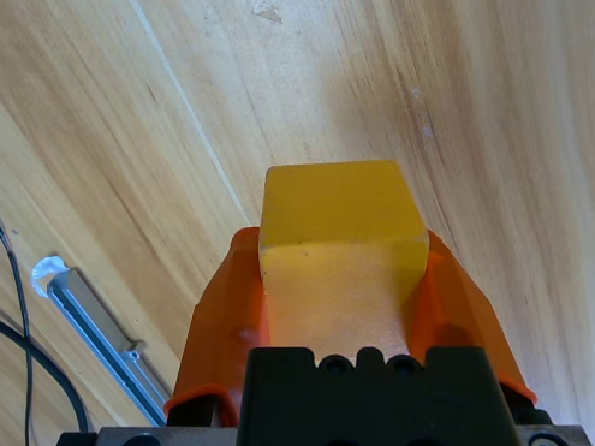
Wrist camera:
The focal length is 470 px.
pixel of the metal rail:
column 101, row 327
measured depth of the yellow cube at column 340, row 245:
11 centimeters
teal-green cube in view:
no
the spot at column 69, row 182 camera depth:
26 centimeters
